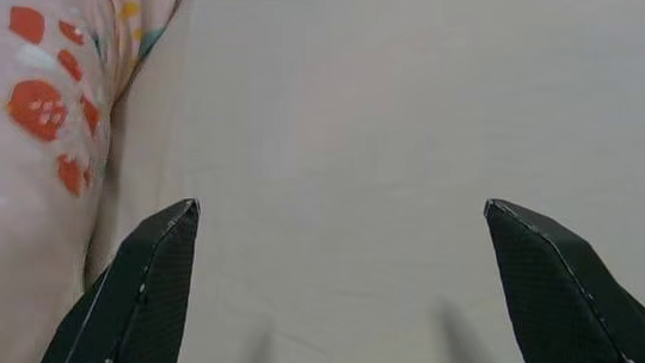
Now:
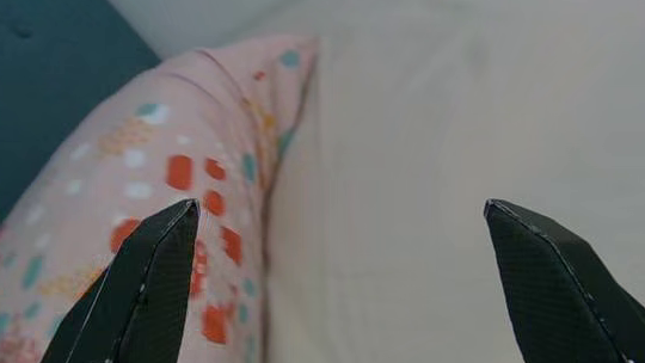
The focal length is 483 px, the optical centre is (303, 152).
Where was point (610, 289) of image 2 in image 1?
on the gripper
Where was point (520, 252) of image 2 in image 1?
on the gripper
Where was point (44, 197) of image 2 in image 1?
out of view
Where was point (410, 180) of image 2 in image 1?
[272, 64]
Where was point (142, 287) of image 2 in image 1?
on the gripper
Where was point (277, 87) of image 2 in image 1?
out of view
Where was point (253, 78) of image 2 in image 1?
out of view
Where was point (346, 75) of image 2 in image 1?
out of view
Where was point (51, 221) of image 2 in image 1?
out of view
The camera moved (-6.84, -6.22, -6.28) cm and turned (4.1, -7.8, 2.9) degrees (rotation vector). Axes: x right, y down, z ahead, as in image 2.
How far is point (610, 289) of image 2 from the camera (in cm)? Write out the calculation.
Same point in image 1: it moves with the camera, so can't triangulate
Depth by eye ≈ 7.7 cm
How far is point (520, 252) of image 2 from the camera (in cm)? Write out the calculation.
Same point in image 1: it moves with the camera, so can't triangulate
Depth by eye ≈ 9.9 cm
